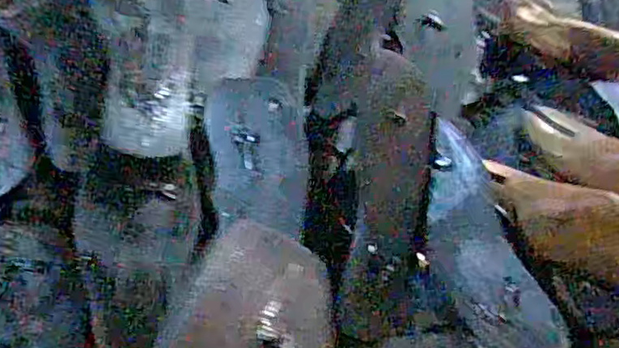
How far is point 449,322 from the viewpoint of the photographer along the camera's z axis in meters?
0.517

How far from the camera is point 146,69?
1.726ft

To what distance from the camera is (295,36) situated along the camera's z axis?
602 millimetres

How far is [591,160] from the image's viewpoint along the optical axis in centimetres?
60.4

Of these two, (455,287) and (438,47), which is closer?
(455,287)

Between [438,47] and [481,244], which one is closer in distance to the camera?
[481,244]

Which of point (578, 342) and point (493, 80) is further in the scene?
point (493, 80)

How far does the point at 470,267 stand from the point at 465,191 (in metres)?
0.071

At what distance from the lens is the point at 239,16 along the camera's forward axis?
1.996 ft

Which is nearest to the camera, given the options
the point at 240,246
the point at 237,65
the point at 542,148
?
the point at 240,246

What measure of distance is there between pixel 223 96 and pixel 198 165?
7.2 cm

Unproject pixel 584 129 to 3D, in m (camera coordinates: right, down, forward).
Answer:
(0.303, -0.050, 0.633)

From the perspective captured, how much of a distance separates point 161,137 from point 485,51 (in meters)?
0.399

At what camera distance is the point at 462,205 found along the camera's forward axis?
1.775 ft

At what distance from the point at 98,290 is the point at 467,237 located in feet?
1.064

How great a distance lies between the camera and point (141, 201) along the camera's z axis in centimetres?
48.3

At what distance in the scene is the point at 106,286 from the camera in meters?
0.464

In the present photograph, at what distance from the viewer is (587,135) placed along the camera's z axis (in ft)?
2.042

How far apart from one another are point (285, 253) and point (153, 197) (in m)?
0.120

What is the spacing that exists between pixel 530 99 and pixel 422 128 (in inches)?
7.40

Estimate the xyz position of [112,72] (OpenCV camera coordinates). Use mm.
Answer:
(-175, -90, 515)

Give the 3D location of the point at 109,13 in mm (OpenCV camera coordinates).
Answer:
(-193, -155, 562)

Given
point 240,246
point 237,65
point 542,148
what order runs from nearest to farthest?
point 240,246 < point 237,65 < point 542,148
